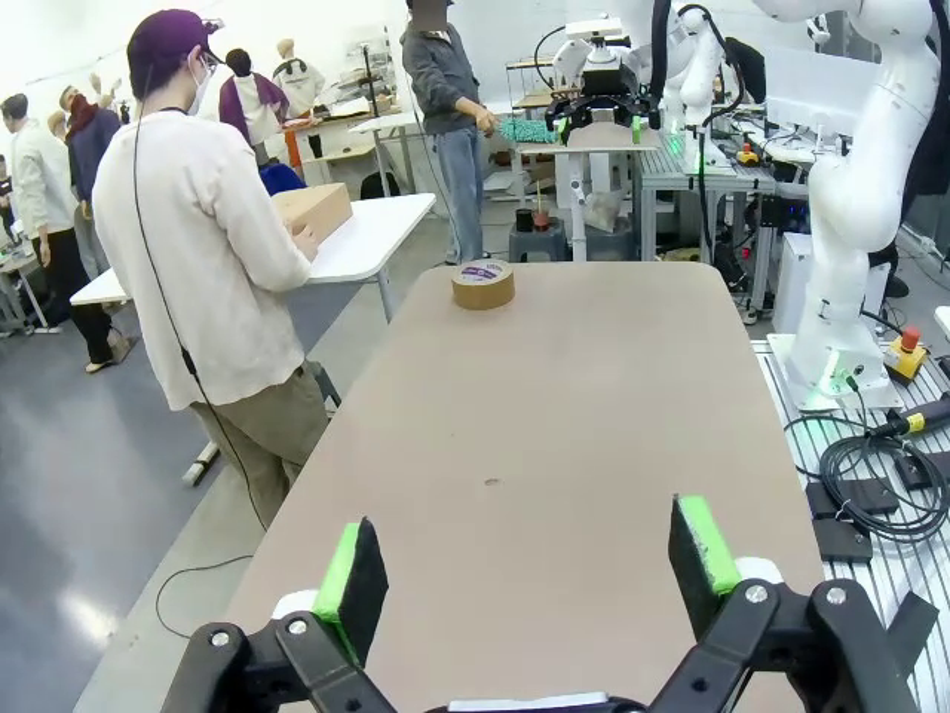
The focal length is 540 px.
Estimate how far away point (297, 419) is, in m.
1.145
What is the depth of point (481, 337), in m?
0.857
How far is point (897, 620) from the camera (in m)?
0.455
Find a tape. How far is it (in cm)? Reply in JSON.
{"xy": [486, 284], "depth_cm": 90.9}
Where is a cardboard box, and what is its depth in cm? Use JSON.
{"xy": [313, 213], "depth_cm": 135.5}
